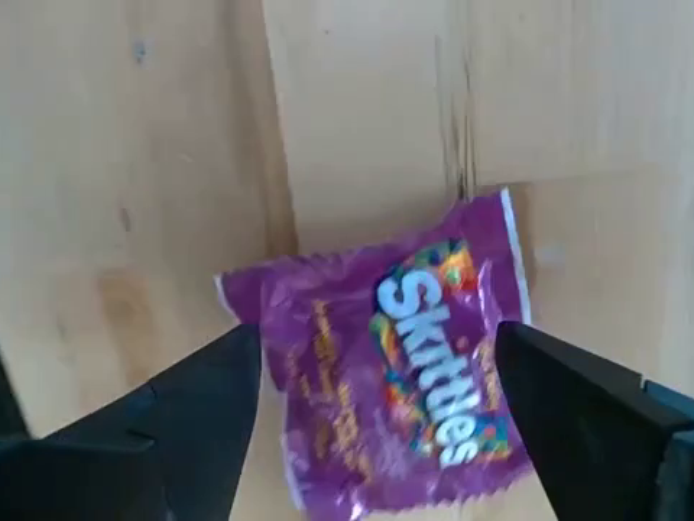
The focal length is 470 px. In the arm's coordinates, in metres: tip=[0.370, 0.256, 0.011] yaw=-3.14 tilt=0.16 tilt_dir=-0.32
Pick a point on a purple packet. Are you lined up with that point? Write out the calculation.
Purple packet: pixel (378, 316)
Spot straight below the gripper: (389, 337)
Error right in the image ≈ -0.003 m
Error up in the image ≈ 0.005 m
Image right, in the arm's axes = (cos(yaw), sin(yaw)) = (cos(-3.14), sin(-3.14)) = (-1.000, -0.002)
Image up, in the arm's axes = (-sin(yaw), cos(yaw)) = (0.002, -1.000)
Move = error right * image right + error up * image up = -0.003 * (-1.000, -0.002) + 0.005 * (0.002, -1.000) = (0.003, -0.005) m
Goal = tip + move = (0.370, 0.256) + (0.003, -0.005) = (0.373, 0.251) m
Length of the move = sqrt(0.003^2 + (-0.005)^2) = 0.006 m
Lined up (within 0.02 m)? 0.006 < 0.02, so yes
